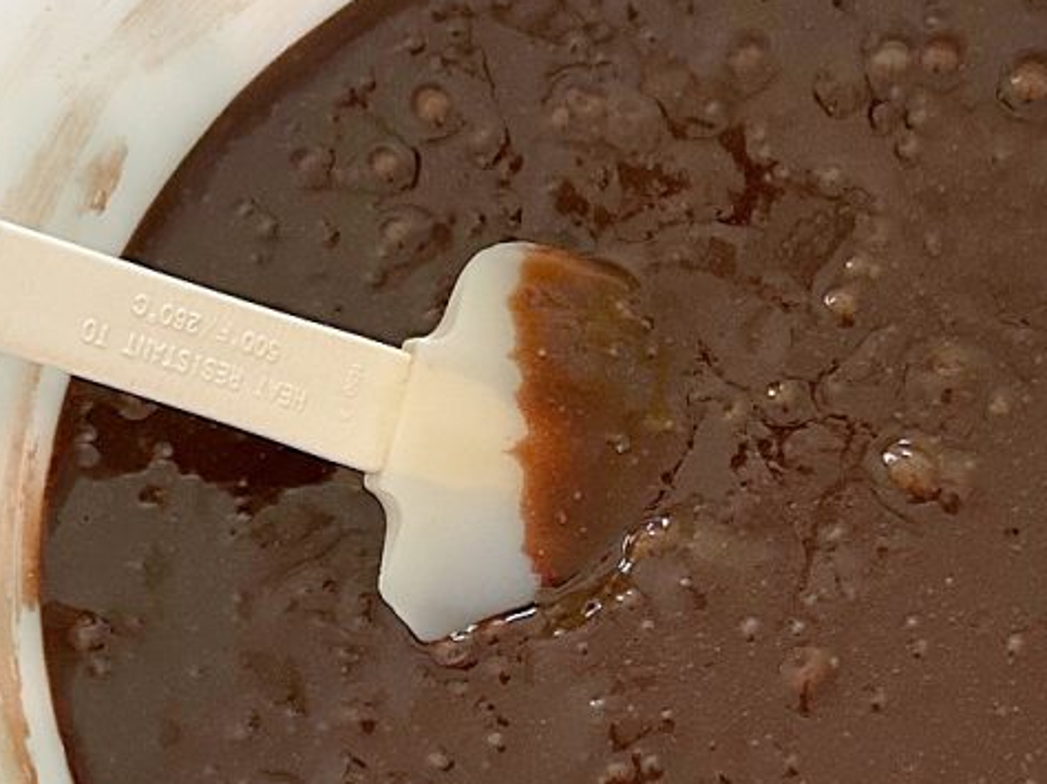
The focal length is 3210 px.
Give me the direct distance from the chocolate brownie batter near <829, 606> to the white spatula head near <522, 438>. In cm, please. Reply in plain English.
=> The chocolate brownie batter near <829, 606> and the white spatula head near <522, 438> are 4.9cm apart.
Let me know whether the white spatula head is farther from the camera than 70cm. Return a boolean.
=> False
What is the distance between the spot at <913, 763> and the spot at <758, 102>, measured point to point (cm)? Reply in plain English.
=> The 3D distance between the spot at <913, 763> and the spot at <758, 102> comes to 9.5cm.
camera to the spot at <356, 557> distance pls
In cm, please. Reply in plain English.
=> The camera is separated from the spot at <356, 557> by 45.1cm.
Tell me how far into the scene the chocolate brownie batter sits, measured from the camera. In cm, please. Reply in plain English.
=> From the lens, the chocolate brownie batter is about 44.4cm away.
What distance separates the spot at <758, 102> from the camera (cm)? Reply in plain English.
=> The depth of the spot at <758, 102> is 44.9cm.
